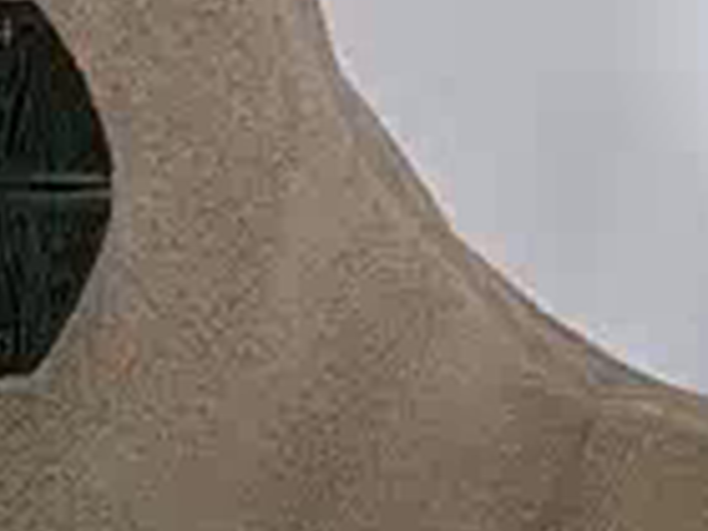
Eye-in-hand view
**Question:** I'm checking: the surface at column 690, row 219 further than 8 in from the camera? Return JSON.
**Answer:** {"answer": true}

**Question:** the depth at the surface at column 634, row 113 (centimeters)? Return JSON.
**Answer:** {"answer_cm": 37}

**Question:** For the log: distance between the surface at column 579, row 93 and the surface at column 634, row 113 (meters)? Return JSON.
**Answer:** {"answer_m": 0.03}

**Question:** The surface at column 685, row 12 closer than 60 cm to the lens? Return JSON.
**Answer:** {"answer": true}

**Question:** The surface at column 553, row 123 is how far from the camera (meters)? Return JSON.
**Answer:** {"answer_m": 0.34}

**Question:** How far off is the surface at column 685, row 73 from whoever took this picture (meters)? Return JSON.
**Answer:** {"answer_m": 0.39}

